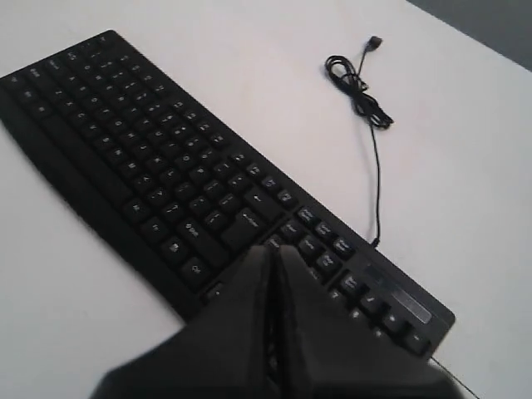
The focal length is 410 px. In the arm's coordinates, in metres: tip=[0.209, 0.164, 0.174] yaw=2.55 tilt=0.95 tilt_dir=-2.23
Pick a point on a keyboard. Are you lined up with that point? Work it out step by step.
Keyboard: at (166, 174)
Spot straight below the gripper: (232, 388)
Gap right in the picture ≈ -0.064 m
Gap up in the picture ≈ 0.156 m
Picture right, in the arm's axes = (cos(yaw), sin(yaw)) = (cos(2.55), sin(2.55)) = (-0.830, 0.558)
Picture up, in the arm's axes = (-sin(yaw), cos(yaw)) = (-0.558, -0.830)
Move = gap right × picture right + gap up × picture up = -0.064 × (-0.830, 0.558) + 0.156 × (-0.558, -0.830) = (-0.034, -0.165) m
Target = tip + move = (0.209, 0.164) + (-0.034, -0.165) = (0.175, -0.001) m
Length of the move = √((-0.034)² + (-0.165)²) = 0.168 m
Lined up (within 0.02 m)? 0.168 ≥ 0.02, so no
